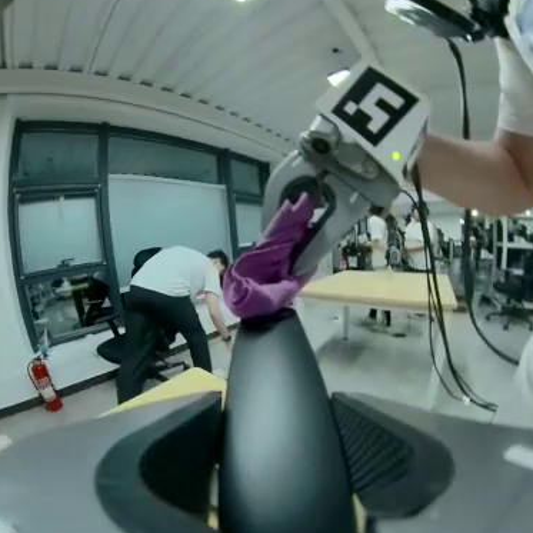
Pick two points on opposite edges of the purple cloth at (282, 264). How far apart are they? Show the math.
Actual size ≈ 5.8 cm
Opposite edges: (257, 243), (304, 283)
Apparent size = √((304 - 257)² + (283 - 243)²) = 62 px
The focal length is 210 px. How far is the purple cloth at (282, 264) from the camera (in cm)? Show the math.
Depth = focal length × actual size / apparent size = 210 × 5.8 / 62 = 19.6 cm
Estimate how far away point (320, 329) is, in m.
2.749
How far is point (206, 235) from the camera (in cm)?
278.3
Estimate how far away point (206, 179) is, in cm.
275.0
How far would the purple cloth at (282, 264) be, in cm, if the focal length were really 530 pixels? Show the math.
Depth = focal length × actual size / apparent size = 530 × 5.8 / 62 = 49.6 cm
